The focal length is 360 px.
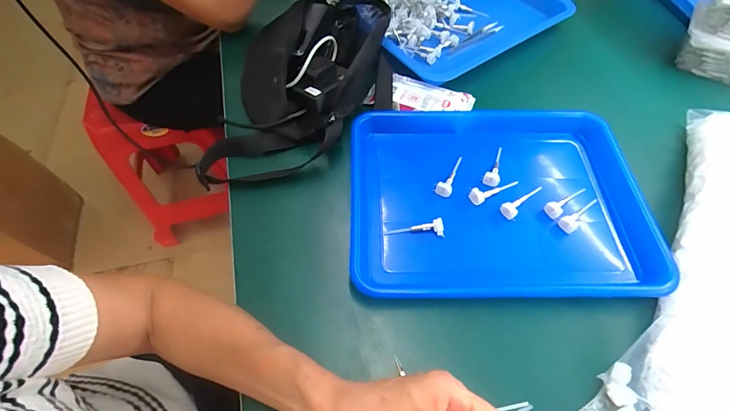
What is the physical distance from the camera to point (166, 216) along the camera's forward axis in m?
1.070

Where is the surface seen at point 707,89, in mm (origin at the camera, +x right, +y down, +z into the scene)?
(548, -186, 574)

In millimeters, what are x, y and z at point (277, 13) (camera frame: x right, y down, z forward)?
(-142, -312, 582)

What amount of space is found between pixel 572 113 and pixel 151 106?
0.771m

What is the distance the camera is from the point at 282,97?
0.495 metres

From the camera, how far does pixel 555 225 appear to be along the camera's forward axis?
42.0cm

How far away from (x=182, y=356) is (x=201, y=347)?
2.9 cm

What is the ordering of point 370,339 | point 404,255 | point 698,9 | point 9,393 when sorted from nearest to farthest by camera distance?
point 9,393
point 370,339
point 404,255
point 698,9

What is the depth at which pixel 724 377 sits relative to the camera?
0.329m

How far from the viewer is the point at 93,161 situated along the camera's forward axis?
1410 mm

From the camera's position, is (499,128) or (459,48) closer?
(499,128)

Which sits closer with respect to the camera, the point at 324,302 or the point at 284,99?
the point at 324,302

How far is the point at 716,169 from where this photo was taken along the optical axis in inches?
16.02

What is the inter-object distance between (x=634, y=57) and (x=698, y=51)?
0.267 ft

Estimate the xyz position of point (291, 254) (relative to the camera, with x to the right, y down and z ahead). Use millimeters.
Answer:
(-82, 55, 402)

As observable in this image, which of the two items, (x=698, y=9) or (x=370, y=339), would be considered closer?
(x=370, y=339)

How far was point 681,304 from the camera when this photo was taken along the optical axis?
1.166ft

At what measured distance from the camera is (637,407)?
0.317 m

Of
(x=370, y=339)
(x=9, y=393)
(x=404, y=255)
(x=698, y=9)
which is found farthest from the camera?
(x=698, y=9)

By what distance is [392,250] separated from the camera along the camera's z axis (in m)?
0.403

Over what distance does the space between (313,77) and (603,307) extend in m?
0.440

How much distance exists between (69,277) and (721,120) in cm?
71.4

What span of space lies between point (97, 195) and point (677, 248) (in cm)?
173.7
